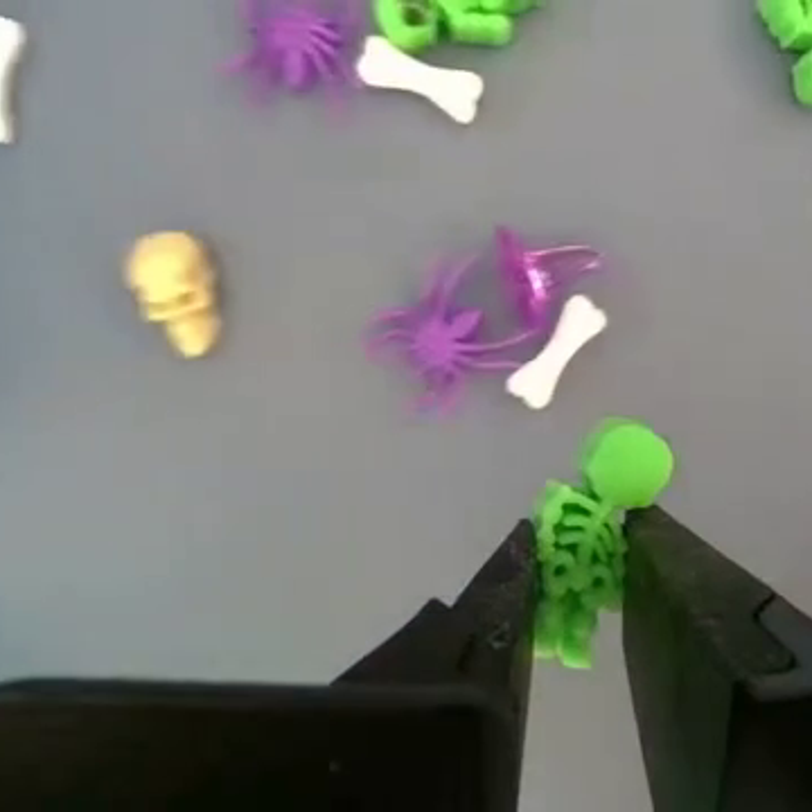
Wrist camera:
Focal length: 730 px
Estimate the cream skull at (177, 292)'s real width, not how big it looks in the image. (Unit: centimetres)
1.7 cm.
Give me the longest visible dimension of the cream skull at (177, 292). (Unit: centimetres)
2.6 cm.
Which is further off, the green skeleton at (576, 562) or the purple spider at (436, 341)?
The purple spider.
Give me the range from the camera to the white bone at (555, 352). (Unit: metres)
0.154 m.
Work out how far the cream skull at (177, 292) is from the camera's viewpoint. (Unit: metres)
0.145 m.
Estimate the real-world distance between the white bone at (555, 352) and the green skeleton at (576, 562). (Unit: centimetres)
6.4 cm.
